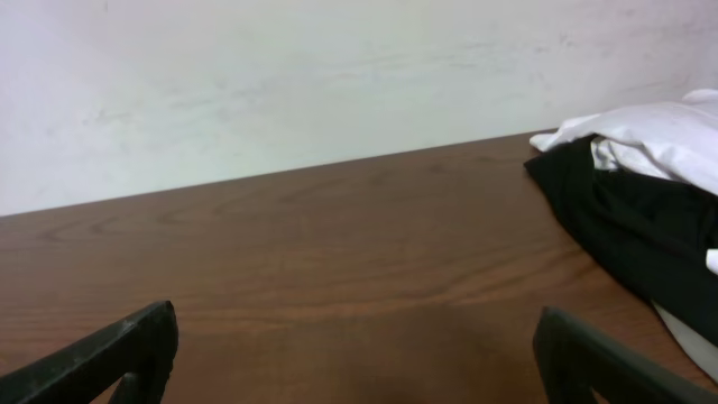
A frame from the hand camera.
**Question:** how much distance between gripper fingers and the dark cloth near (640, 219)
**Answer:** 12.4 in

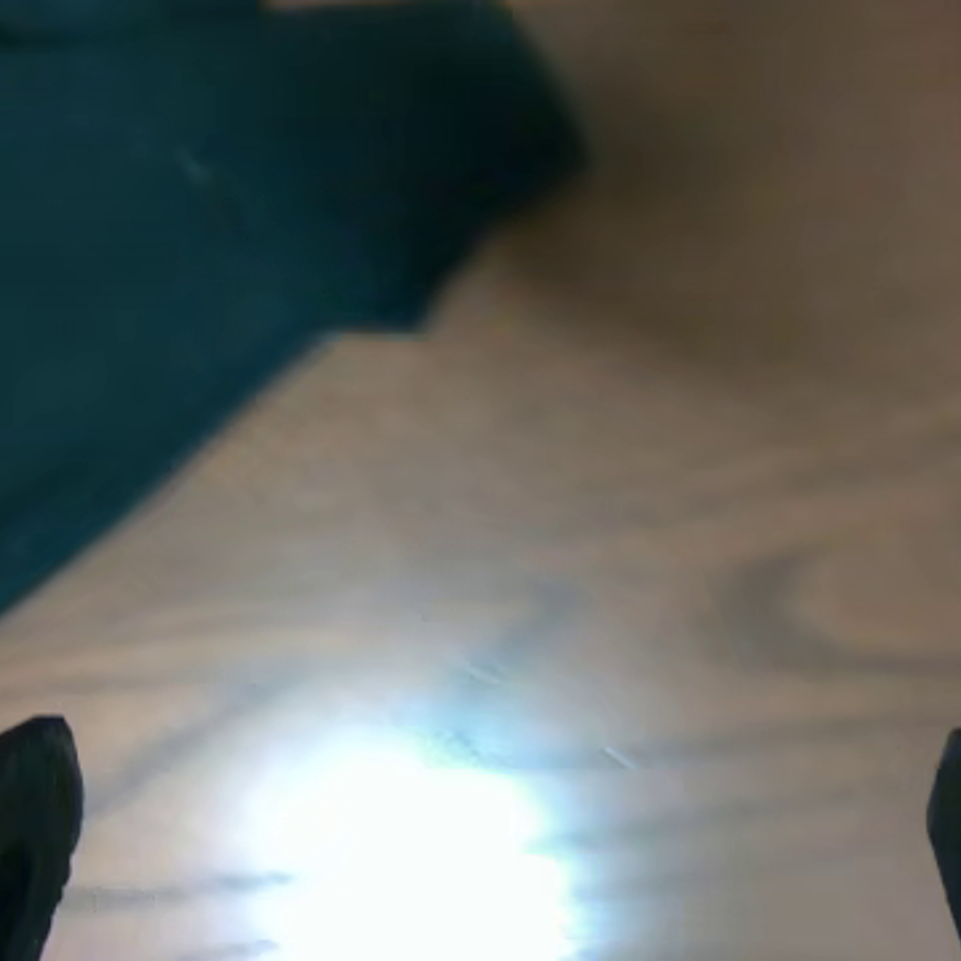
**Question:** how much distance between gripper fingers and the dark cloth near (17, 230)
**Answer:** 9.7 in

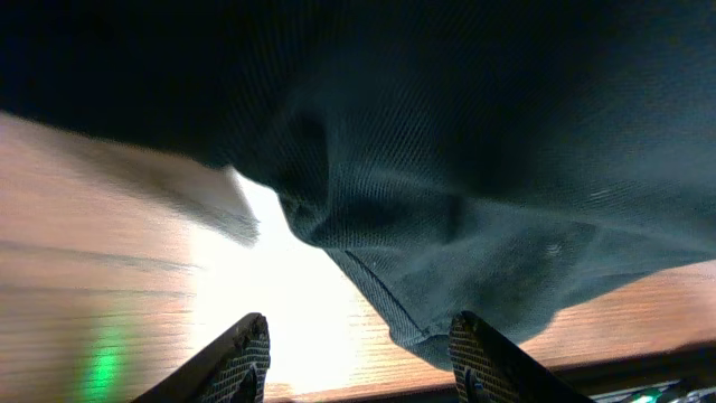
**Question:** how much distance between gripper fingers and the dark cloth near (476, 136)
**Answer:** 2.3 in

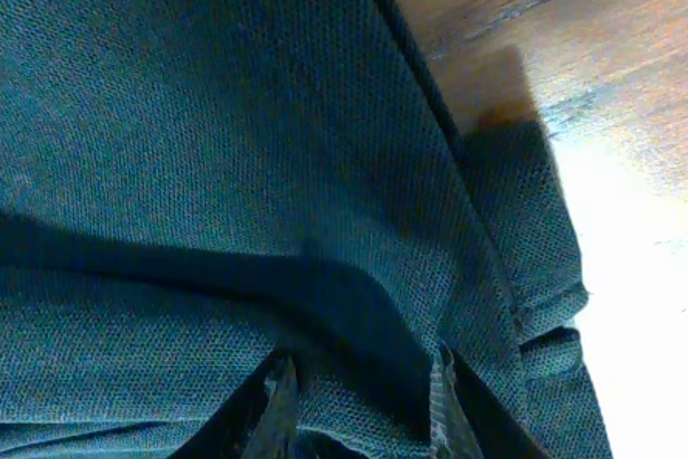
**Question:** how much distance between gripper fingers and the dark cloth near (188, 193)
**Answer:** 2.0 in

